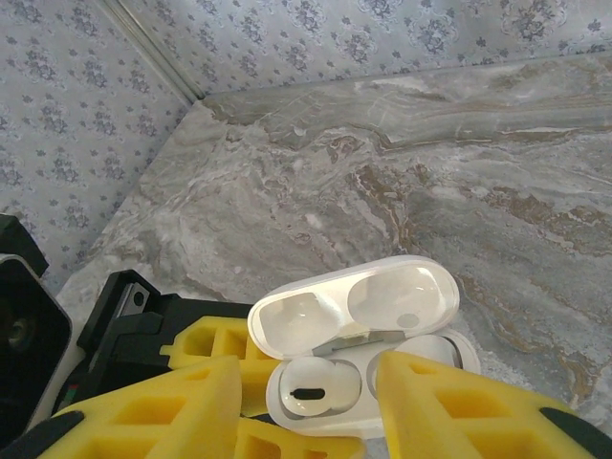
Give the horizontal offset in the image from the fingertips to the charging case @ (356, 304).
Right: 1.2 cm.
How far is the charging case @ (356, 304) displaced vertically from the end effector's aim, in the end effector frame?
Up: 1.0 cm.
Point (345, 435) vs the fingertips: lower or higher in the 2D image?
Lower.
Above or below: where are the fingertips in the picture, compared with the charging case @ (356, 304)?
Below.
